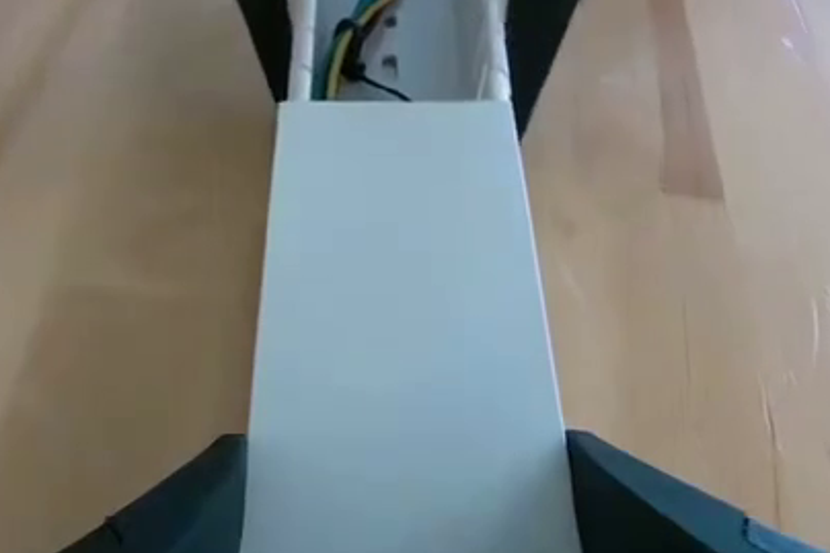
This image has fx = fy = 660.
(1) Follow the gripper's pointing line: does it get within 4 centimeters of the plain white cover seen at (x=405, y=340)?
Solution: Yes.
